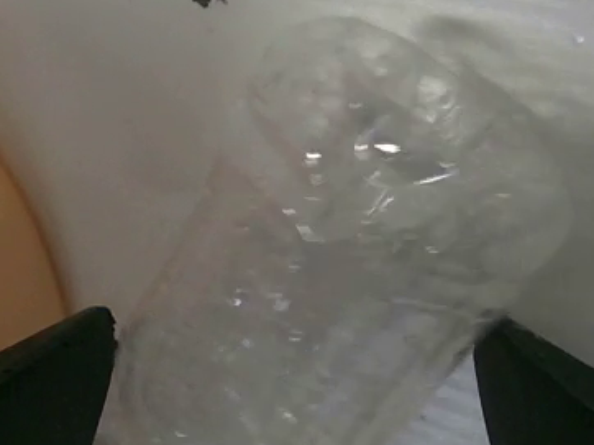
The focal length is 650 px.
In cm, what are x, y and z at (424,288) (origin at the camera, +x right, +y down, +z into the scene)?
(2.9, 1.5, 14.8)

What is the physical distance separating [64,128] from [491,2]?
0.435ft

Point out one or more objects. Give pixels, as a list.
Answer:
- crushed clear bottle (335, 329)

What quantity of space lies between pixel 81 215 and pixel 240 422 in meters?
0.08

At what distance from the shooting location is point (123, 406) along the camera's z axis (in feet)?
0.67

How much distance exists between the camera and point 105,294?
20.8 centimetres

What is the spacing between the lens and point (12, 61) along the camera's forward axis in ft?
0.68

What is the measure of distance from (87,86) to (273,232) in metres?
0.07

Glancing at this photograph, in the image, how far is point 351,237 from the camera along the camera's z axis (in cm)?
15.4

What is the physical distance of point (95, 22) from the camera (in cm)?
18.6

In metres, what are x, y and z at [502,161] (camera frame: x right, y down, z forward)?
(0.044, -0.013, 0.137)

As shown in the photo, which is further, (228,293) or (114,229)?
(114,229)

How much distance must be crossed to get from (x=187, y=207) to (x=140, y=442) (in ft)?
0.26

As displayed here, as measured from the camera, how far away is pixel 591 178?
5.09 inches

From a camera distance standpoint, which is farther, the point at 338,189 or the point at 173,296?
the point at 173,296

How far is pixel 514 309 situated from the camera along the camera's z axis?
0.471 feet

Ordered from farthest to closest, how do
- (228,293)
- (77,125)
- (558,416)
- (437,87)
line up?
(77,125), (228,293), (437,87), (558,416)

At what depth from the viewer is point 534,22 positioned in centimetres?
12.8
